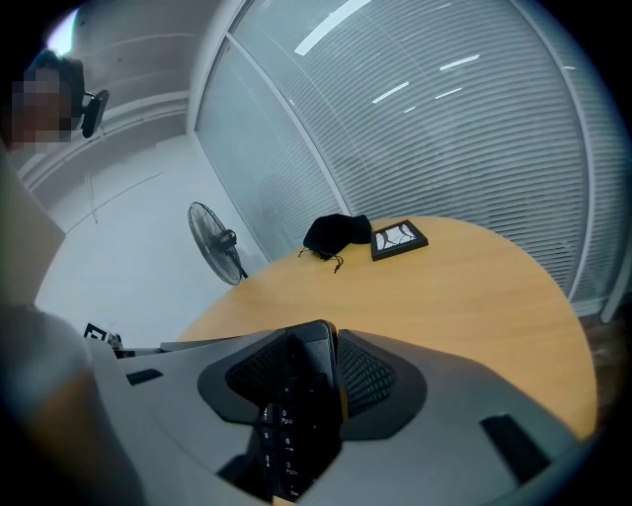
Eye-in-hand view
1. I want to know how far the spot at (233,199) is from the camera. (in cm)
About 114.2 cm.
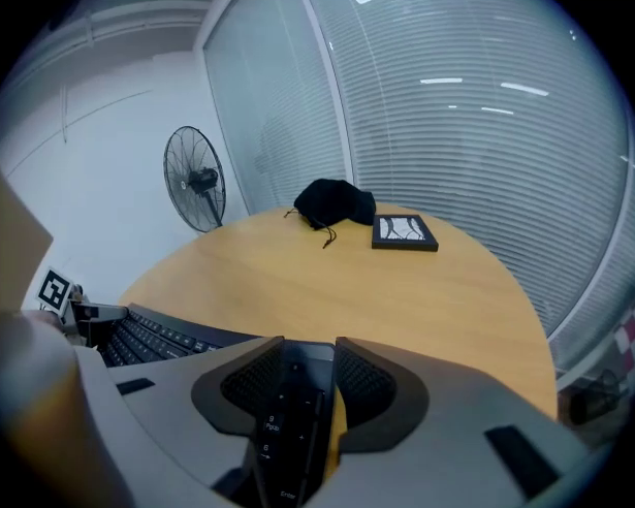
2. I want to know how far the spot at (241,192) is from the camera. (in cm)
About 112.2 cm.
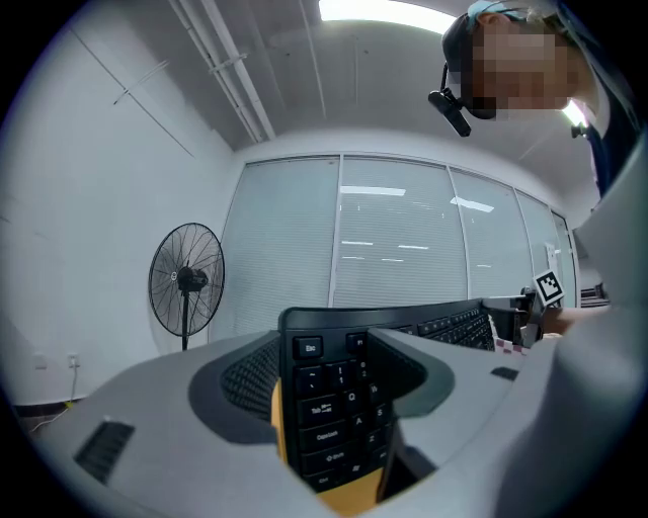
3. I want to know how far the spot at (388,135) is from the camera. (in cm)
About 116.6 cm.
